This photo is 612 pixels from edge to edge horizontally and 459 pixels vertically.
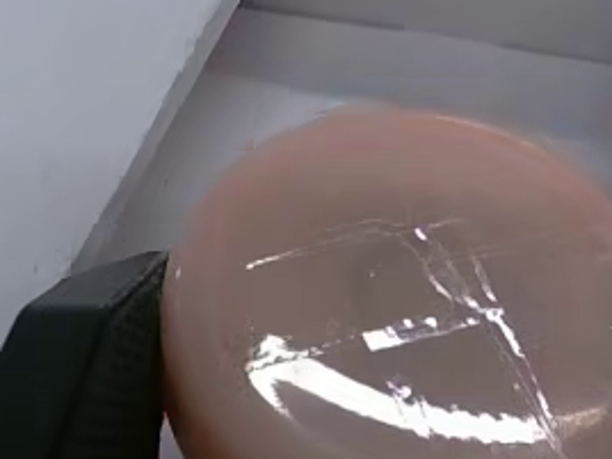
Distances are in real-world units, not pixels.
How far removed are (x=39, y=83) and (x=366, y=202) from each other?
5.9 centimetres

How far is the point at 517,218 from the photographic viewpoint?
9.6 cm

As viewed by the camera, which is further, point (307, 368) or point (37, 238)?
point (37, 238)

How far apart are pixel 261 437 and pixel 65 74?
0.070m

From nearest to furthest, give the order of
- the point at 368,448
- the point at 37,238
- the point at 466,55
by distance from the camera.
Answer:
1. the point at 368,448
2. the point at 37,238
3. the point at 466,55

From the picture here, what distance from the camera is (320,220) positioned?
97 mm

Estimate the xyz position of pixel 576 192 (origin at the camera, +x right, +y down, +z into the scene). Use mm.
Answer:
(29, -4, 98)

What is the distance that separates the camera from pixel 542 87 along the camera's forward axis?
0.586 feet

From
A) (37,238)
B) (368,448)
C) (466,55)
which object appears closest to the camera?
(368,448)

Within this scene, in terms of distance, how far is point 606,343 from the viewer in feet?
0.291

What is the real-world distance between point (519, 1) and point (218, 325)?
0.111 m

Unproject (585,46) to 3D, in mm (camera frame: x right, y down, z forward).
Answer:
(56, -37, 178)

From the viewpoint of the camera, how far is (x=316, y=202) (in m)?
0.098

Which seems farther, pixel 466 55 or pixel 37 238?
pixel 466 55

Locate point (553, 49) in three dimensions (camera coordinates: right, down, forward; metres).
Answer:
(0.050, -0.037, 0.181)

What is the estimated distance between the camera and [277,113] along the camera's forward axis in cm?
17.7

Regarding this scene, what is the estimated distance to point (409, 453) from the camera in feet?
0.269

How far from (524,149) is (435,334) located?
2.5 centimetres

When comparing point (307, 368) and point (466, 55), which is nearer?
point (307, 368)

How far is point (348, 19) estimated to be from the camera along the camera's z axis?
0.188m

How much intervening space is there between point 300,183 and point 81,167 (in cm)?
3.6

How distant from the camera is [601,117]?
175 millimetres
